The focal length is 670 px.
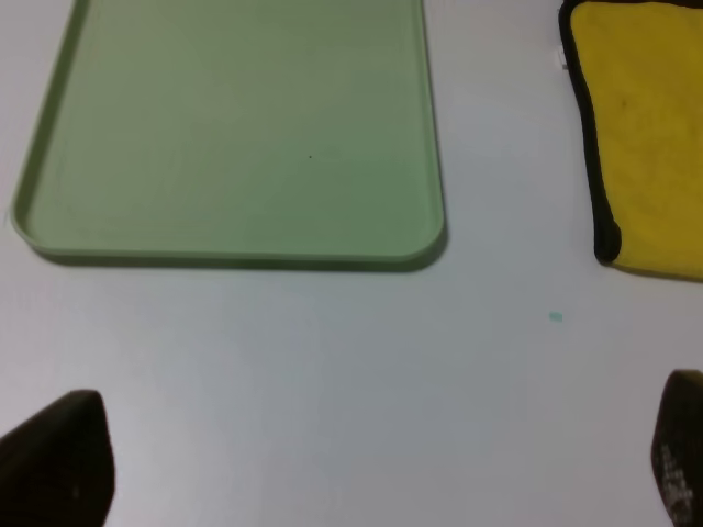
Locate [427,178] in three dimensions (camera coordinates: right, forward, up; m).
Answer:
(0.052, 0.449, 0.055)

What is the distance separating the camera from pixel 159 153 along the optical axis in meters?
0.446

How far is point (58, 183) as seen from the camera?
1.399ft

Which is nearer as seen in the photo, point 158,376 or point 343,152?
point 158,376

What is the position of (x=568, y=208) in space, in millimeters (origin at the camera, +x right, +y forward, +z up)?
(145, 447, 35)

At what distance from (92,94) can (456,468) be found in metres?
0.345

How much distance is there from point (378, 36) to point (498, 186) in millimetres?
162

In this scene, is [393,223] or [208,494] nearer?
[208,494]

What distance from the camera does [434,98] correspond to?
495 mm

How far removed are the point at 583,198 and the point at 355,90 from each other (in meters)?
0.178

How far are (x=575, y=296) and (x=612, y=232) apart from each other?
0.051 meters

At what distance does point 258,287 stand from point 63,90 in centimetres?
20.9

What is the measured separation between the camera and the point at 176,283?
1.300 ft

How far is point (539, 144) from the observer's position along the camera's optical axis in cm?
47.7

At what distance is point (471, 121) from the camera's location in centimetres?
48.5

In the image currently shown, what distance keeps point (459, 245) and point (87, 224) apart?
0.231 m

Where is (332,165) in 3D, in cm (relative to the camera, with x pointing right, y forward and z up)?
(-1.2, 45.1, 6.4)

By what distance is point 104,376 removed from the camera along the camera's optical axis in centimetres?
36.3

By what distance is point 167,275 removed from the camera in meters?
0.399

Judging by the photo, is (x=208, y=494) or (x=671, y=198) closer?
(x=208, y=494)

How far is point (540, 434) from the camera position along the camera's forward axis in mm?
362
